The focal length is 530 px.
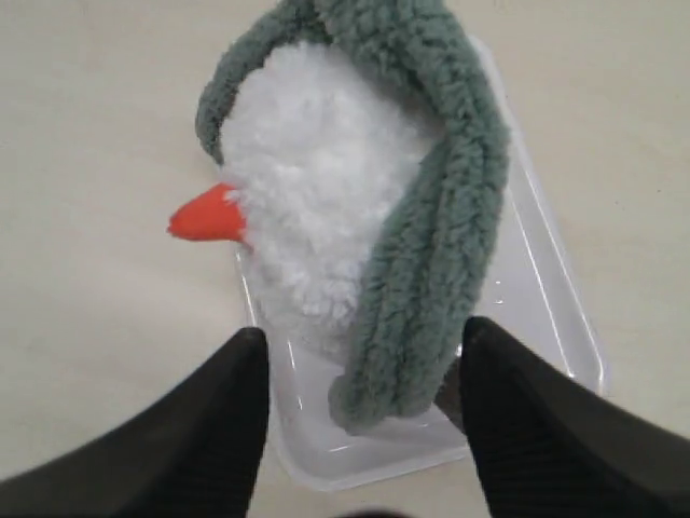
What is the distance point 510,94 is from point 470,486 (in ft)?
0.823

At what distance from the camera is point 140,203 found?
1.154ft

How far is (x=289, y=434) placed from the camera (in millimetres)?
312

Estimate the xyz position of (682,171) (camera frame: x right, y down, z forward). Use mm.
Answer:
(220, -43, 349)

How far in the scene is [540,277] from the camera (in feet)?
1.095

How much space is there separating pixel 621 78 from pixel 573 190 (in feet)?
0.298

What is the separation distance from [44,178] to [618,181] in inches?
14.87

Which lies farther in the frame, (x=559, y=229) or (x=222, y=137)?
(x=559, y=229)

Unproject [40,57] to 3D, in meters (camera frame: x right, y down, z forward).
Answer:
(-0.215, -0.127, 0.380)

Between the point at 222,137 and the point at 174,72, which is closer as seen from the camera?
the point at 222,137

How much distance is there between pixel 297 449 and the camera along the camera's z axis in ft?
1.017

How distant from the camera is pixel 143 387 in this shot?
12.68 inches

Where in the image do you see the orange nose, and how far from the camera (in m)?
[208,215], 0.178 m

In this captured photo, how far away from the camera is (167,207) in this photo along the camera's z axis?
1.150ft

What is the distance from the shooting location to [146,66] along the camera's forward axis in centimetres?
37.7

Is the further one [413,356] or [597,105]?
[597,105]

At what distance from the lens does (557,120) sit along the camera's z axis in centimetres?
36.1

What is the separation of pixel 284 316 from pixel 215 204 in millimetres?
48
